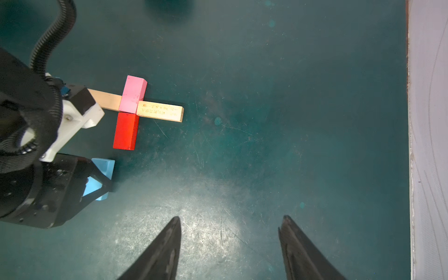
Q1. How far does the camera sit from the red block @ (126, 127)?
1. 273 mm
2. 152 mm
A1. 1

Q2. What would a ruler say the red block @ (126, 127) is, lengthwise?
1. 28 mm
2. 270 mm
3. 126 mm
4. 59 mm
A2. 4

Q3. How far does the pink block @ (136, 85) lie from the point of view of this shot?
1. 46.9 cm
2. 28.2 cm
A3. 2

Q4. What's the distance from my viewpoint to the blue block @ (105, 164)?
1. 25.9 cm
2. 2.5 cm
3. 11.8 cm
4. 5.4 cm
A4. 1

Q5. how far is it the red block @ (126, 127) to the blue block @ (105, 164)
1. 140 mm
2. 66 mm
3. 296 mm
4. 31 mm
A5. 2

